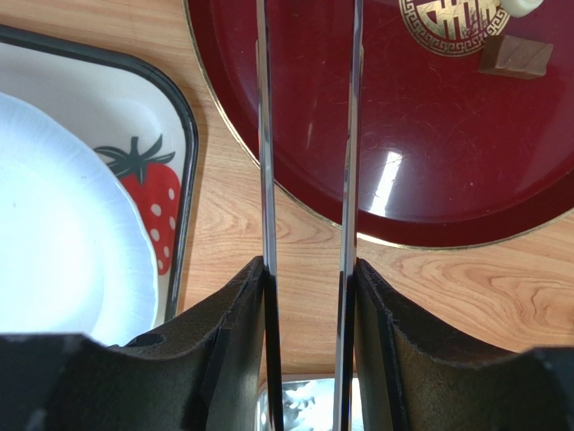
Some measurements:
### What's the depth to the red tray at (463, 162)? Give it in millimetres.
248 mm.

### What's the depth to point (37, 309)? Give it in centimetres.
25.6 cm.

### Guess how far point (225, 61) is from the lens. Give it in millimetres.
224 mm.

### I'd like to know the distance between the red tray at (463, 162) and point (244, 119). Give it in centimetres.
14.3 cm.

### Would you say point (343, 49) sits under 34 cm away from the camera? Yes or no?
Yes.

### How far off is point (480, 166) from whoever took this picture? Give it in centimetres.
24.9 cm.

